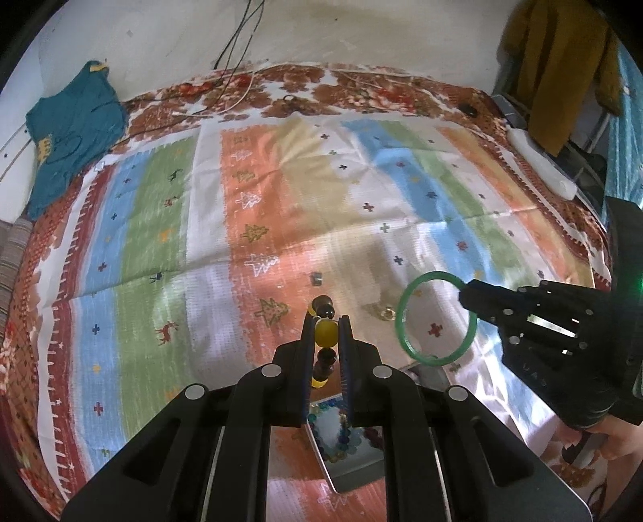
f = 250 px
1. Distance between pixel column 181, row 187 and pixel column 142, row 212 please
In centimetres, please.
8.7
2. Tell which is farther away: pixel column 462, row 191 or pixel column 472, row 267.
pixel column 462, row 191
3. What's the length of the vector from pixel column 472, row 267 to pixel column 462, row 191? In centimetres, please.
21.8
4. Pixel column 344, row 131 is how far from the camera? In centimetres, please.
54.6
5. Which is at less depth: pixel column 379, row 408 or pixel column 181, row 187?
pixel column 379, row 408
